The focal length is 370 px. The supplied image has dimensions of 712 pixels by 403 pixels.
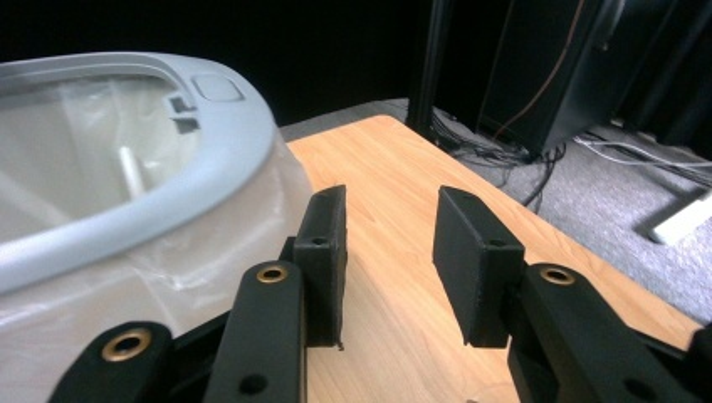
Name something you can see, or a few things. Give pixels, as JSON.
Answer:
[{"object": "clear plastic liner", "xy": [153, 271]}]

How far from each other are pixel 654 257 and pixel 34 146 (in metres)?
1.565

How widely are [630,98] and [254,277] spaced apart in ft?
7.288

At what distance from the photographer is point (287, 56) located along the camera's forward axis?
4.398ft

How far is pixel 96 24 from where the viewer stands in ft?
3.227

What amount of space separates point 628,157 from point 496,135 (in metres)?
0.636

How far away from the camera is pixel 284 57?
1338 millimetres

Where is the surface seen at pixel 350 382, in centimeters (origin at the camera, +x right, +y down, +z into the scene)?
(-0.5, 16.2, 32.5)

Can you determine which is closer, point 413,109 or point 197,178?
point 197,178

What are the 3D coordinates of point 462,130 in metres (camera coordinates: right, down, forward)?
(0.506, -0.332, 1.719)

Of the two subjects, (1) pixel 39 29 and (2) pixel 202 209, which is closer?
(2) pixel 202 209

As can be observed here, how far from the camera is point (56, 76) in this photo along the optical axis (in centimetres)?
22.8

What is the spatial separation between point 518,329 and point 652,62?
2.119 metres

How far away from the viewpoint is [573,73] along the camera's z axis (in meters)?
1.305

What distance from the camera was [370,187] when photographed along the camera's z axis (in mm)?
536

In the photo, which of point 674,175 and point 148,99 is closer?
point 148,99

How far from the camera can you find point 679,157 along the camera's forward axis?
5.381ft

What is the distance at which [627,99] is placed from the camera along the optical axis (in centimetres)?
176.8
